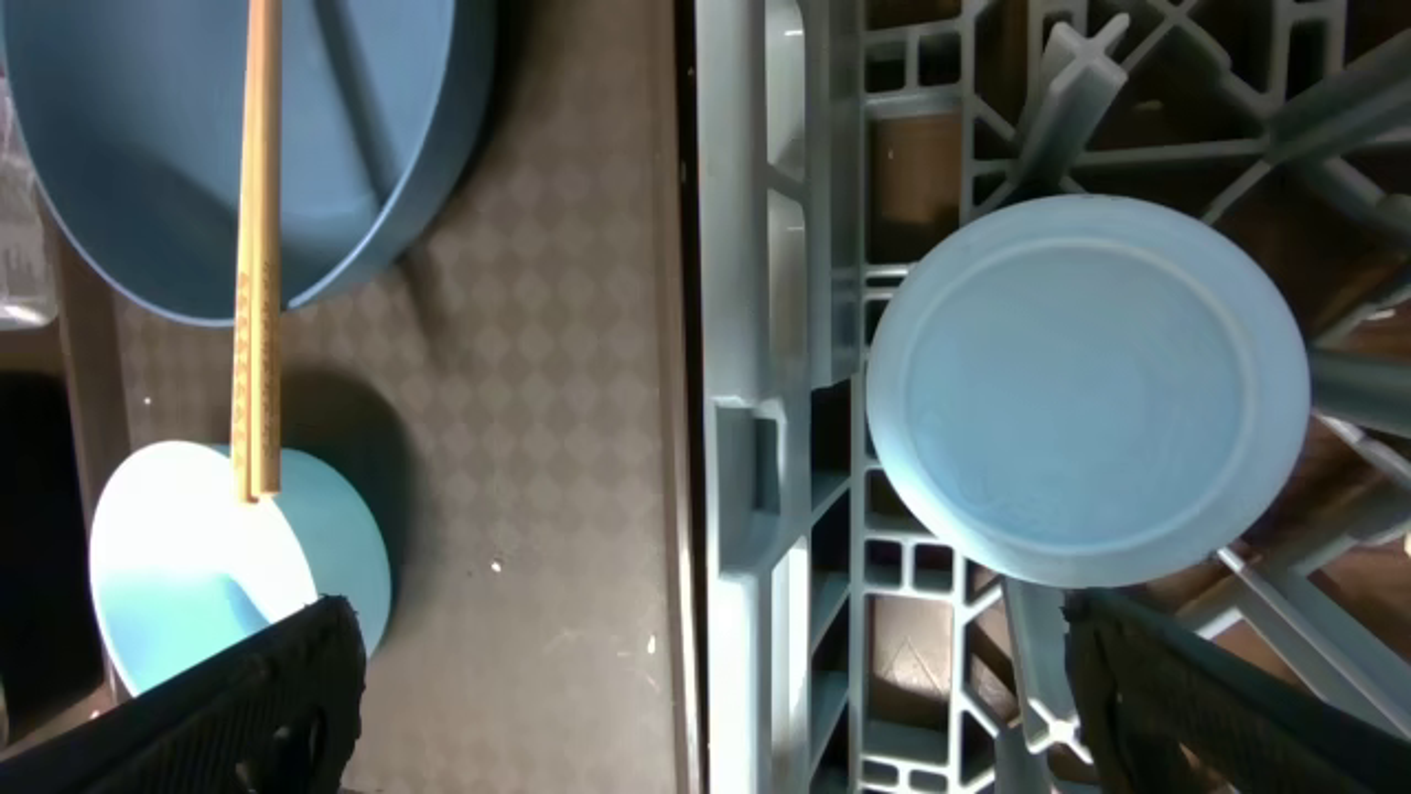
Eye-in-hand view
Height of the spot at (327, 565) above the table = 38 millimeters
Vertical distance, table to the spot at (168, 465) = 41 millimeters
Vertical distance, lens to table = 213 millimeters
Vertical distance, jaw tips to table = 129 millimeters
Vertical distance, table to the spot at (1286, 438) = 105 millimeters
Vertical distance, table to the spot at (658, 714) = 0 millimeters
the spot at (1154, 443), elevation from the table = 105 millimeters
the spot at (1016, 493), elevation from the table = 103 millimeters
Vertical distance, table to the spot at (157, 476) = 40 millimeters
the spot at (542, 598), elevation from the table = 0 millimeters
